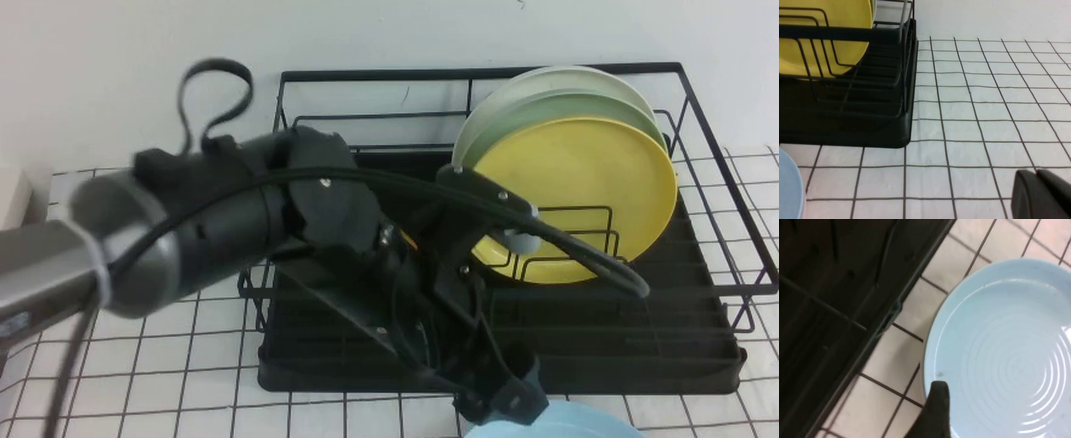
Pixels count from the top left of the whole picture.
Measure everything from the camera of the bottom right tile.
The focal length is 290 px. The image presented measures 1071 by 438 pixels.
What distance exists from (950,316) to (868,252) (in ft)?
0.302

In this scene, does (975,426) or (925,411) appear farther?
(975,426)

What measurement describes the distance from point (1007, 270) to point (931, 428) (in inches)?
8.01

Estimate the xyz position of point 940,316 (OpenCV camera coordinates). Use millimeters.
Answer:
(12, -10, 237)

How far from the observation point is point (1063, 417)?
269 millimetres

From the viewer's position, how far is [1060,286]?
27.2 centimetres

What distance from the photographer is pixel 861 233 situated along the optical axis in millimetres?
257

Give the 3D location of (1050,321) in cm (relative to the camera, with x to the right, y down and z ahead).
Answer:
(12.2, -0.6, 28.2)

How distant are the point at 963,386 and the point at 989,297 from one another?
83 millimetres

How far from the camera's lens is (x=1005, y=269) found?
0.252 meters

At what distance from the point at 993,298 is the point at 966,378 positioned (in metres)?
0.076

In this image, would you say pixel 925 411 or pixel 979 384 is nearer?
pixel 925 411

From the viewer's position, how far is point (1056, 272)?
0.861 feet

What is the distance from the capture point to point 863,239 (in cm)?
25.7

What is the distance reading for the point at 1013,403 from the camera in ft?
0.855

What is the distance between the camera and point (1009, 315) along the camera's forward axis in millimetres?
273
